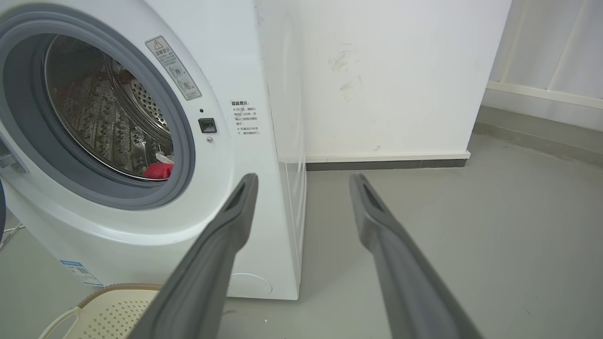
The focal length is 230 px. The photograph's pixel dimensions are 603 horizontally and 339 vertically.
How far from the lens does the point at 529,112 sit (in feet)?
4.017

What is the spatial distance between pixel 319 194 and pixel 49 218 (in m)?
0.765

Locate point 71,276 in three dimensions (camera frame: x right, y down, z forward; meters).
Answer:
(-0.685, 0.331, 0.668)

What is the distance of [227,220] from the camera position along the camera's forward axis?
0.278ft

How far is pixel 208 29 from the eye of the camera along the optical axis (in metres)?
0.253

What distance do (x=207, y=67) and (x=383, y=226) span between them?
0.901 feet

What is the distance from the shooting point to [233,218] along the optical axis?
0.282 ft

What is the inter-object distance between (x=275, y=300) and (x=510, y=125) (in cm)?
138.9

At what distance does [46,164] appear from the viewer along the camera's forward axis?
0.411 metres

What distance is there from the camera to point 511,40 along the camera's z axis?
3.593 ft

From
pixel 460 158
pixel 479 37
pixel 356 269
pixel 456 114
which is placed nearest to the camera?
pixel 356 269

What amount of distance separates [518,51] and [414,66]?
2.538 feet

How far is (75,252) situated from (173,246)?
0.278 metres

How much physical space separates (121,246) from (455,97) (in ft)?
3.596

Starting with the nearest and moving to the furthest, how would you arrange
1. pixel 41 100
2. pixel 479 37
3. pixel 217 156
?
1. pixel 217 156
2. pixel 41 100
3. pixel 479 37

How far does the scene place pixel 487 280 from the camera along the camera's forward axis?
0.580 m

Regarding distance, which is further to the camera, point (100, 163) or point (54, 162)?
point (100, 163)

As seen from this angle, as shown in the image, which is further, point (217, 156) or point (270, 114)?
point (217, 156)

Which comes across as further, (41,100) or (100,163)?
(100,163)

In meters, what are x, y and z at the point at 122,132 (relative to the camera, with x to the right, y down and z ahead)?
(-0.537, -0.105, 0.696)

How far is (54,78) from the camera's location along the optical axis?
43.7cm

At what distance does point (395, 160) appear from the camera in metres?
0.986

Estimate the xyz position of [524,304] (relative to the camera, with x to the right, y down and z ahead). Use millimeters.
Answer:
(532, 329, 520)
